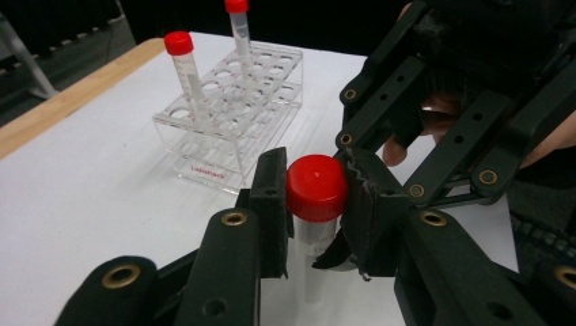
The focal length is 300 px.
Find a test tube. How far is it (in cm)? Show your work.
Location: (178, 44)
Endpoints: (174, 31), (204, 121)
Size in the image = √((204 - 174)² + (121 - 31)²) = 95 px
True size ≈ 7.3 cm
Distance from the camera = focal length × true size / size in the image = 300 × 7.3 / 95 = 23.1 cm
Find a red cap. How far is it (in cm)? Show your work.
Location: (314, 179)
Endpoints: (316, 155), (316, 222)
Size in the image = 222 - 155 = 67 px
True size ≈ 2.1 cm
Distance from the camera = focal length × true size / size in the image = 300 × 2.1 / 67 = 9.4 cm
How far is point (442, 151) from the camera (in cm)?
10.6
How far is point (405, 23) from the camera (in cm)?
13.1
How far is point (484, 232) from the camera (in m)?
0.242
